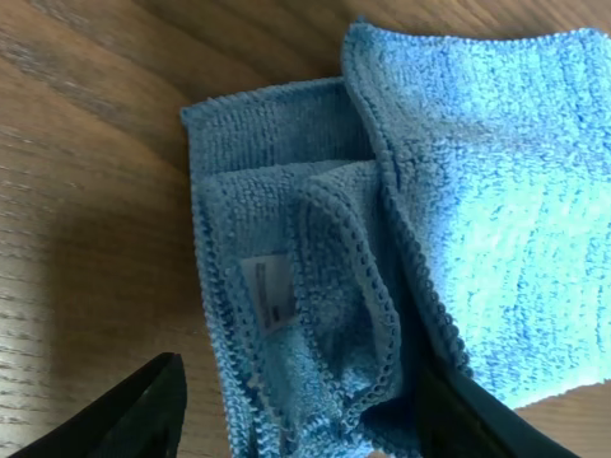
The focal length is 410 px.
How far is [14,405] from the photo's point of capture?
0.099m

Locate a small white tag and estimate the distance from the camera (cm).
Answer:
(265, 295), 9.8 cm

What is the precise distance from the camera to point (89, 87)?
0.340 feet

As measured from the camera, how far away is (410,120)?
11.5 centimetres

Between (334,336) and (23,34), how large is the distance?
0.104 m

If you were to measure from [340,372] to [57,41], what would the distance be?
10.6 cm

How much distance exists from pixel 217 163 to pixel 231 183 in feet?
0.051

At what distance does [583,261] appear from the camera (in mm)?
136

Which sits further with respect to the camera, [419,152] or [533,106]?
[533,106]

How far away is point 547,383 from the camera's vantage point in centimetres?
13.2

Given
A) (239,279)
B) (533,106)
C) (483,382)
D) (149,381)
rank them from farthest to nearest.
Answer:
1. (533,106)
2. (483,382)
3. (239,279)
4. (149,381)

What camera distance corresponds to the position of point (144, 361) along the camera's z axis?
0.113 m

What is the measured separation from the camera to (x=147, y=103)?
0.361 feet

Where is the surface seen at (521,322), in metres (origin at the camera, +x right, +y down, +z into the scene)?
(0.066, 0.029, 0.127)

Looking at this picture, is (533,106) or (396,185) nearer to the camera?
(396,185)

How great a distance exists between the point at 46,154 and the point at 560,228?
14.7 centimetres

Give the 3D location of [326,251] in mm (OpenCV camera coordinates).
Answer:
(5, 5, 96)

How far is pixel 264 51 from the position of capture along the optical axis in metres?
0.125
